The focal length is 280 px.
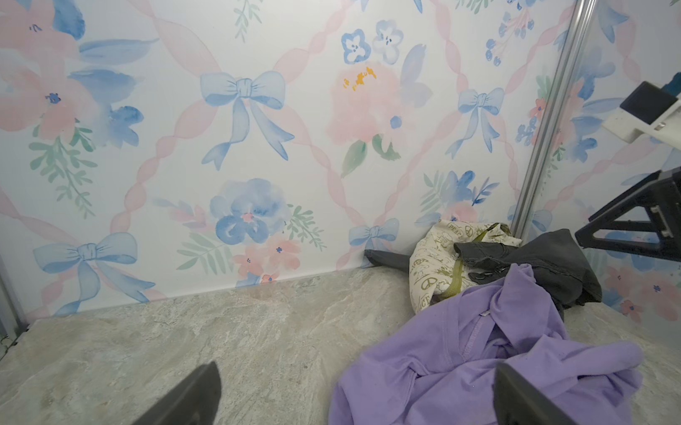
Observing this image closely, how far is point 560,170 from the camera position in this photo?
0.765 metres

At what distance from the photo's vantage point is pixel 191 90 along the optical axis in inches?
19.46

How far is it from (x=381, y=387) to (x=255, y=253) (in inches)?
14.61

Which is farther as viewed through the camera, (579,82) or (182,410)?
(579,82)

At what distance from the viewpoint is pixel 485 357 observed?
0.403 metres

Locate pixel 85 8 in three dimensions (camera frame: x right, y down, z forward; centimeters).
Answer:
(-35.9, -27.1, 42.2)

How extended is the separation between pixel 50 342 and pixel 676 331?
1176 millimetres

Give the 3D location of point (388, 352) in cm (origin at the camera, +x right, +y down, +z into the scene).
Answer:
(7.4, 19.8, 42.0)

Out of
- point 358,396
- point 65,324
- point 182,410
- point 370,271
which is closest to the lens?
point 182,410

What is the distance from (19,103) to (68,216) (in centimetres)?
16.5

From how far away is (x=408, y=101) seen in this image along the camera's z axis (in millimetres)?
634

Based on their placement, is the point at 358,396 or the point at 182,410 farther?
the point at 358,396

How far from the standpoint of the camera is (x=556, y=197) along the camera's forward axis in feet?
2.553

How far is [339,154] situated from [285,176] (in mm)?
126

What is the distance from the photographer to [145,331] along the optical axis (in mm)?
486

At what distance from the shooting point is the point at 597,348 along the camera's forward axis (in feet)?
1.093

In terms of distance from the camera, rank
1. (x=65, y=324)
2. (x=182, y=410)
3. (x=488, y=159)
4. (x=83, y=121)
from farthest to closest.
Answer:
(x=488, y=159)
(x=65, y=324)
(x=83, y=121)
(x=182, y=410)

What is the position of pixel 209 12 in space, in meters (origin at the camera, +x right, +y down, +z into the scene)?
(-0.209, -0.300, 0.469)

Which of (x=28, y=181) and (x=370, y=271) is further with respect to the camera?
(x=370, y=271)

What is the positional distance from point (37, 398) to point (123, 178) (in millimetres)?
306

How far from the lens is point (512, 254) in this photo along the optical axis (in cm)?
58.3

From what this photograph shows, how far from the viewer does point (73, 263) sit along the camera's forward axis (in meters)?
0.517

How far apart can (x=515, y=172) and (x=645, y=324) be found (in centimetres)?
44.6
